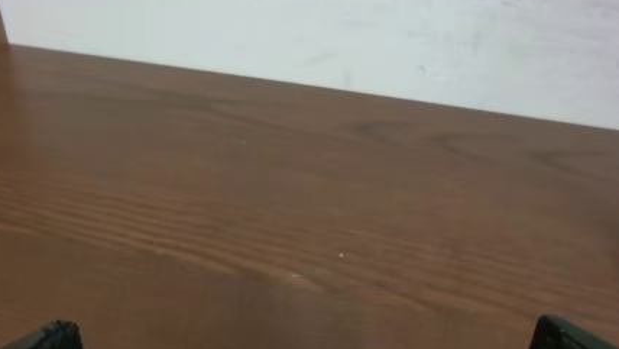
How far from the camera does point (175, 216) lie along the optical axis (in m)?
0.380

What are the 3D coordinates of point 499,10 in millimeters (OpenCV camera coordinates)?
(214, -184, 535)

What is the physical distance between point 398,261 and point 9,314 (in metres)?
0.266

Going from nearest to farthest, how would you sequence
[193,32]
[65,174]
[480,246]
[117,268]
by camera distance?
[117,268]
[480,246]
[65,174]
[193,32]

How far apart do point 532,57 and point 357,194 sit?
297mm

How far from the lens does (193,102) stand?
1.824ft

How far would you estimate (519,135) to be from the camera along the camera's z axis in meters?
0.552

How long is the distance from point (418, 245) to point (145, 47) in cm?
46.4

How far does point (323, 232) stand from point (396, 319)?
0.095 m

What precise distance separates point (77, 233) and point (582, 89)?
56.5 centimetres

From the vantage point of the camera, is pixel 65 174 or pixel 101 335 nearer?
pixel 101 335

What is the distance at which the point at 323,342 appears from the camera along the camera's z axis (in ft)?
0.953

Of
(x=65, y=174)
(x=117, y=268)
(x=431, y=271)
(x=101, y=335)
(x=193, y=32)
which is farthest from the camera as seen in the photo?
(x=193, y=32)

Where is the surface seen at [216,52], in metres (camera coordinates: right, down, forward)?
(-0.124, -0.161, 0.620)

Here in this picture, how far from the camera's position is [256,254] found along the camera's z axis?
35.1 centimetres

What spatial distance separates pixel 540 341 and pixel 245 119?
1.510ft

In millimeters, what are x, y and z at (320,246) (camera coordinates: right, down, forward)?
(8, 56, 365)

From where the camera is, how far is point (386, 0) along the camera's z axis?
21.65 inches

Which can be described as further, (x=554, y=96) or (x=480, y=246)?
(x=554, y=96)

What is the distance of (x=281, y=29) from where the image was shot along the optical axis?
23.17 inches

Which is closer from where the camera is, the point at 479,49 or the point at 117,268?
the point at 117,268

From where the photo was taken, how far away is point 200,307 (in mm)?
305

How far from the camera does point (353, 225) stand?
0.389 meters
